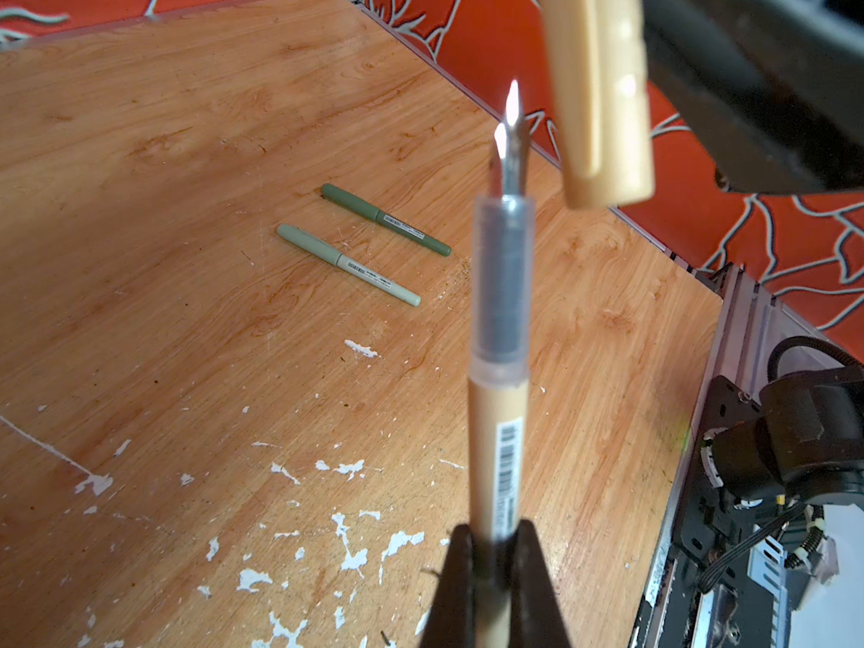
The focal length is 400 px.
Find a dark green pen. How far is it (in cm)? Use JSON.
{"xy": [331, 192], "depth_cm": 40.0}
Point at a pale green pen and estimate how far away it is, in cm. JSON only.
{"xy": [311, 244], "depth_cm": 36.3}
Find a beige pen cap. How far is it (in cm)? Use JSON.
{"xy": [591, 0], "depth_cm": 4.9}
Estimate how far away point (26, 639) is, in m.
0.205
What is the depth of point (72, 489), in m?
0.238
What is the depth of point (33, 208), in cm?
30.6
